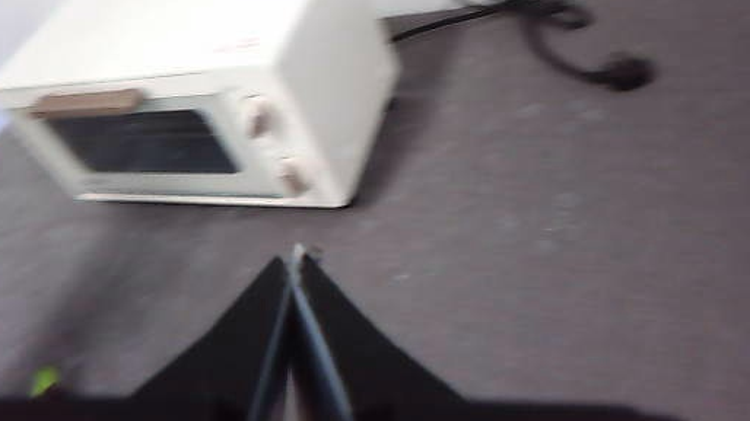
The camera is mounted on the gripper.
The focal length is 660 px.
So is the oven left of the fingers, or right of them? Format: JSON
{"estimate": "left"}
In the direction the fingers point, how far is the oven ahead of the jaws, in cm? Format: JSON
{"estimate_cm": 40.8}
